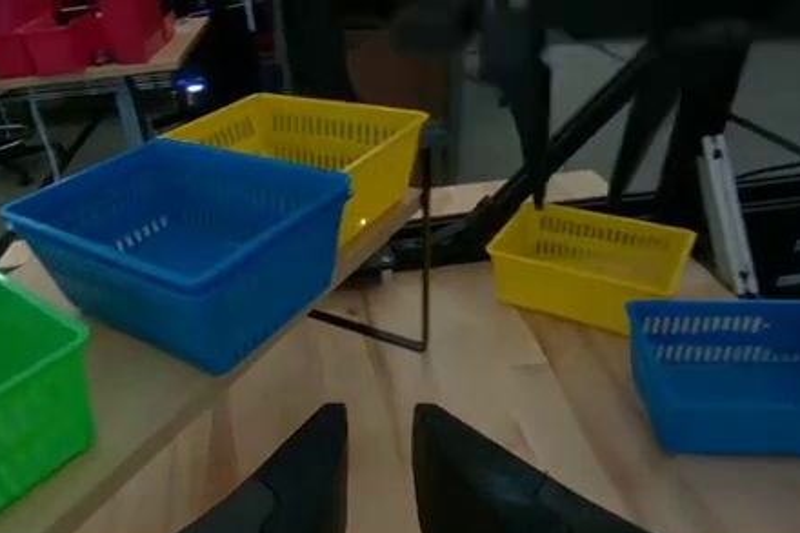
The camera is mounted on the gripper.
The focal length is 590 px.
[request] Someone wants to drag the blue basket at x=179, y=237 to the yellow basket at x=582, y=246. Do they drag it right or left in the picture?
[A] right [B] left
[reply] [A] right
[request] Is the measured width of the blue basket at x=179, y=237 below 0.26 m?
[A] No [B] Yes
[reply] [B] Yes
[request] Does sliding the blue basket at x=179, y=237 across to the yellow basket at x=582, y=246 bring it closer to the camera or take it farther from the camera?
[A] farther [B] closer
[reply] [A] farther
